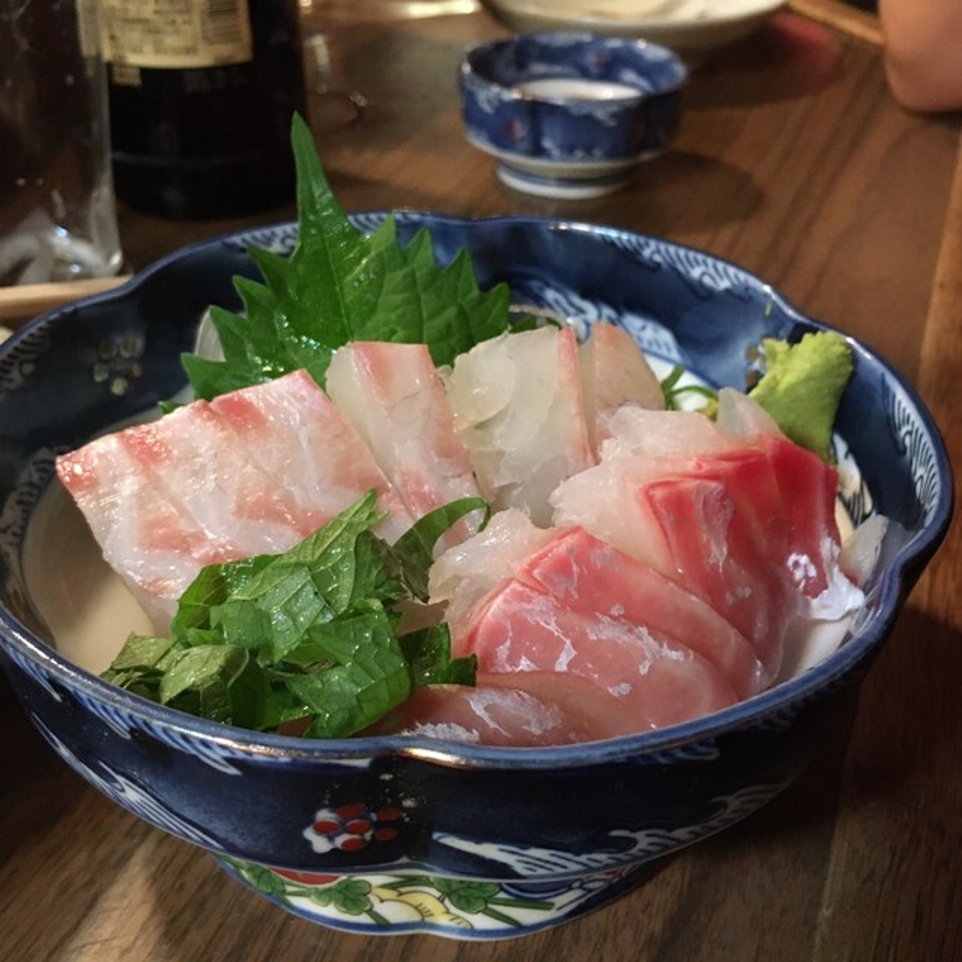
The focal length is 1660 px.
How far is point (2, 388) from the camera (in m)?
0.308
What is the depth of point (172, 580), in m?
0.285
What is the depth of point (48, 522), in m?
0.312
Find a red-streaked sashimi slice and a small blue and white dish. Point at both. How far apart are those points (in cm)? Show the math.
Red-streaked sashimi slice: at (594, 654), depth ≈ 25.7 cm
Small blue and white dish: at (571, 108), depth ≈ 49.8 cm
Gap across the image ≈ 13.8 cm
Depth gap = 49.8 − 25.7 = 24.1 cm
Distance = √(gap across the image² + depth gap²) = √(13.8² + 24.1²) = 27.8 cm
